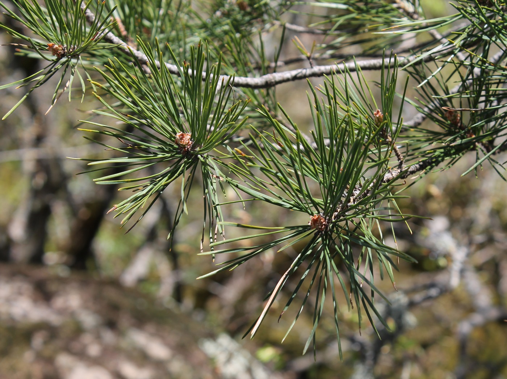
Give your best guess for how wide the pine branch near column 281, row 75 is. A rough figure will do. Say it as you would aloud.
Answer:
seven millimetres
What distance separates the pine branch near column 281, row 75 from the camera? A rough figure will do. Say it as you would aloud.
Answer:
two hundred thirty-seven millimetres
